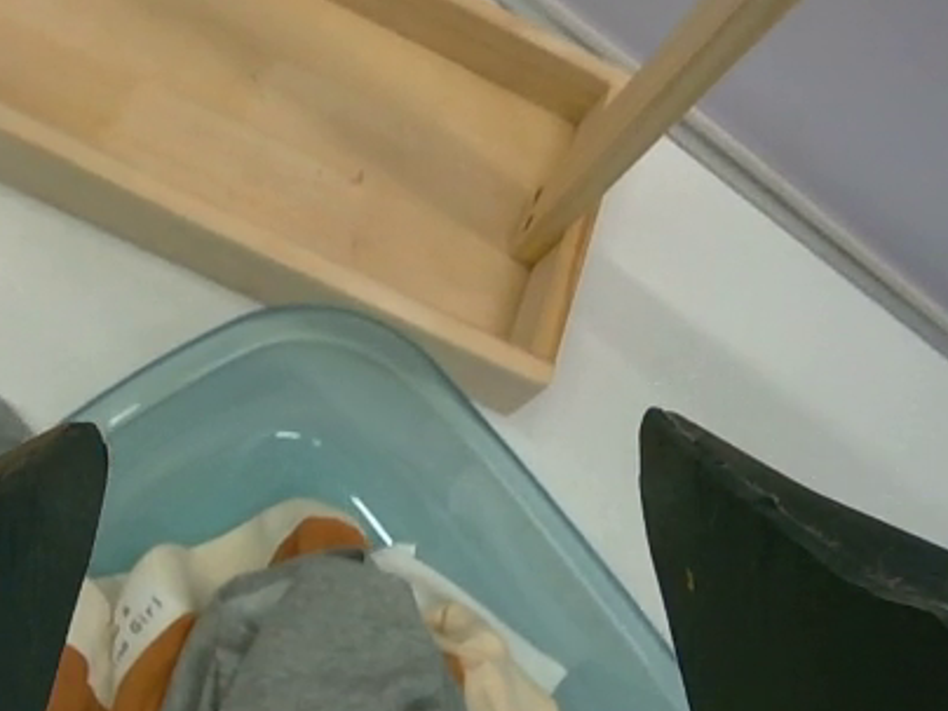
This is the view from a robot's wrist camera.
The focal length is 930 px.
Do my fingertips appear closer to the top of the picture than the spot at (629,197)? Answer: No
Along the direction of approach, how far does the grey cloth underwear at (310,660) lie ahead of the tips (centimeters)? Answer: Approximately 4.4 centimeters
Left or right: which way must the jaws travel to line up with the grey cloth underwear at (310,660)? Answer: Left
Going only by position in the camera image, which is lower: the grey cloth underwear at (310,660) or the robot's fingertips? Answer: The grey cloth underwear at (310,660)
